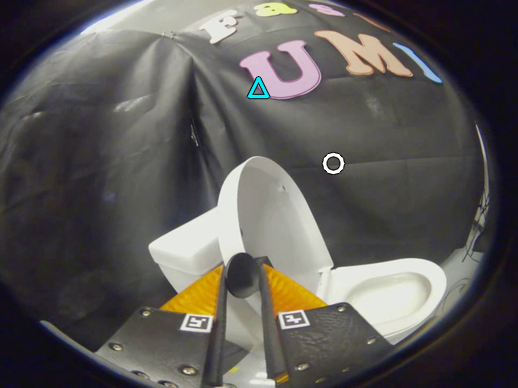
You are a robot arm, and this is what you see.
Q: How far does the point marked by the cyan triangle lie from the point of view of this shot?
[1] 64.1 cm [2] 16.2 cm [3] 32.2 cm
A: 1
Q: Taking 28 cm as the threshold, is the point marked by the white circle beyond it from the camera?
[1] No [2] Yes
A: 2
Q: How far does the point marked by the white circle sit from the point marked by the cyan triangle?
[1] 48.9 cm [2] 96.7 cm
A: 1
